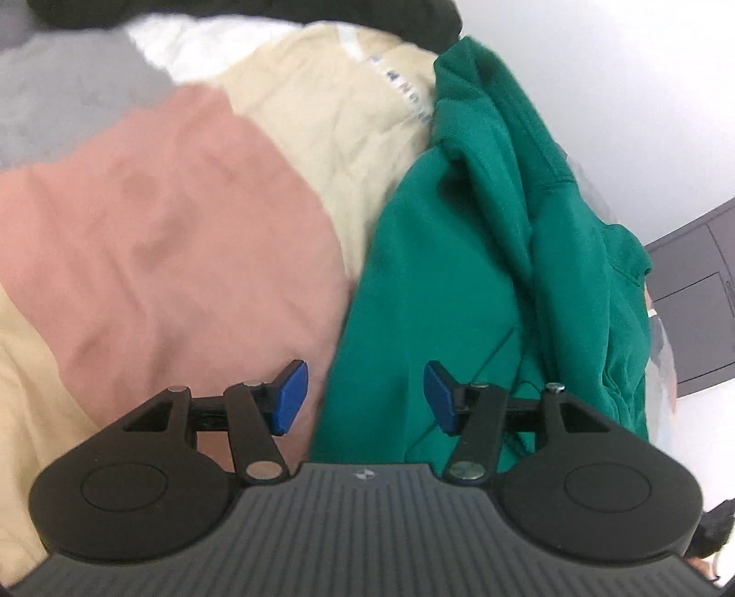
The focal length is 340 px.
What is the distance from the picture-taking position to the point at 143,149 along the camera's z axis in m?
0.14

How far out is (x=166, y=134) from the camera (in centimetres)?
15.1

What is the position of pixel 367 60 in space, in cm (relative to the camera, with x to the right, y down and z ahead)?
(-0.3, -25.2, 30.4)

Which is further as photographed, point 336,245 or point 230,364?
point 336,245

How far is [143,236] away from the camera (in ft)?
0.43

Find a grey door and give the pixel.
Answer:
[698,316]

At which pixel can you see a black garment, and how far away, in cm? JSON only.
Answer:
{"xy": [432, 20], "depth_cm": 37.5}

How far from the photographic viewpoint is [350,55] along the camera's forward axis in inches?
11.48

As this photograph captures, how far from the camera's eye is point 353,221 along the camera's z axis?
0.22m

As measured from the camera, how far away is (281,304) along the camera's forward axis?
0.17m

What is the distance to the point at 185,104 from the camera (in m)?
0.17

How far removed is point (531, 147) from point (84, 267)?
0.38 meters

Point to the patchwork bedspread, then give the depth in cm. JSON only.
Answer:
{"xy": [174, 220], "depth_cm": 14.4}

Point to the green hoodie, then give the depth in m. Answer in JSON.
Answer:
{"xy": [464, 285], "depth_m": 0.246}

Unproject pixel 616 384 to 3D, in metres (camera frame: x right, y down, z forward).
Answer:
(0.248, 0.089, 0.271)

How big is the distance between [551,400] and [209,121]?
0.718 feet

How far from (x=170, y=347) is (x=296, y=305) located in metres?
0.07

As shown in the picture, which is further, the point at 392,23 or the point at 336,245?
the point at 392,23

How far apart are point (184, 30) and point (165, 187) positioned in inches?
7.27

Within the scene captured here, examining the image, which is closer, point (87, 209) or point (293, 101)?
point (87, 209)

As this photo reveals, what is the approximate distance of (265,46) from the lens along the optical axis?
226mm
